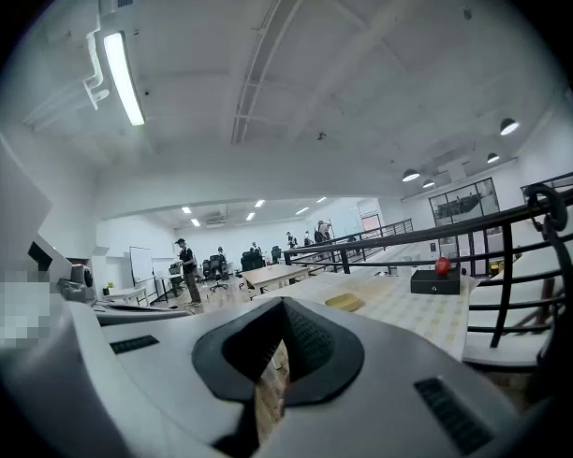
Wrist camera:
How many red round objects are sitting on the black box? There is one red round object on the black box.
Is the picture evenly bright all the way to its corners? No, the room is brightly lit but the corners of the image fade to black.
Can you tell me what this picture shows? It's a wide-angle view over a pale robot or gripper body into a bright white room with tables, black railings, office chairs and a few people in the background.
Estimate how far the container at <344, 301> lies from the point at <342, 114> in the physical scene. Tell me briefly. Roughly 11.4 ft in a straight line.
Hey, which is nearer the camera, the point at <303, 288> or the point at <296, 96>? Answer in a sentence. The point at <303, 288> is closer.
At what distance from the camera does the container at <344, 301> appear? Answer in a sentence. The container at <344, 301> sits about 2.3 ft away.
